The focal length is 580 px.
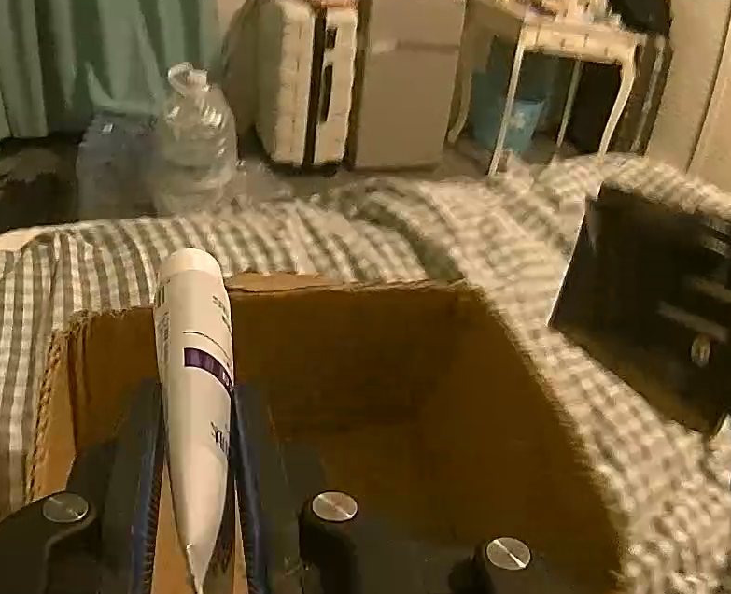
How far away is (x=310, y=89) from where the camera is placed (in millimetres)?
1888

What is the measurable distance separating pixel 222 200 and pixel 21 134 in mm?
972

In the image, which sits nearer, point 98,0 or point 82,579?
point 82,579

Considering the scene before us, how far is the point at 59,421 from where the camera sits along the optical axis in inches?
10.29

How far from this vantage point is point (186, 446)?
9.3 cm

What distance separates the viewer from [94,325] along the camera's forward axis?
0.957 ft

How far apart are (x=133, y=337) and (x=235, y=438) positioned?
23.6 centimetres

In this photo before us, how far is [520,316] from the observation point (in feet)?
1.824

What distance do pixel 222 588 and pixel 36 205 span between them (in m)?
1.864

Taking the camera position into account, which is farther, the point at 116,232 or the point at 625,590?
the point at 116,232

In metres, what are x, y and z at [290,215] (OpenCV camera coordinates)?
(-0.084, -0.093, 0.648)

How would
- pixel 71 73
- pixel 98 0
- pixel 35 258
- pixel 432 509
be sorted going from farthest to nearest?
pixel 71 73 > pixel 98 0 > pixel 35 258 > pixel 432 509

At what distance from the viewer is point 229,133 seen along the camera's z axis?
5.586 feet

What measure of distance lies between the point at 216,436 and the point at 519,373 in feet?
0.907

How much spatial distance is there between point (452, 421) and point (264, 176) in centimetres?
170.9

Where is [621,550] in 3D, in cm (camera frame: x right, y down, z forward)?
(14.2, 12.9, 25.9)

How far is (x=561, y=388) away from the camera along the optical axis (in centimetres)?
50.7

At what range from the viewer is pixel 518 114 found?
2.409 metres

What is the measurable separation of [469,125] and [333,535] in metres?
2.689

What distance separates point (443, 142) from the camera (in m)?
2.530

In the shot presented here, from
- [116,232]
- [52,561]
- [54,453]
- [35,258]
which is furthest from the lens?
[116,232]

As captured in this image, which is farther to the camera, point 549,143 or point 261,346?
point 549,143

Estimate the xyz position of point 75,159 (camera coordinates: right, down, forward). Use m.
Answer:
(-1.045, -0.506, 1.862)
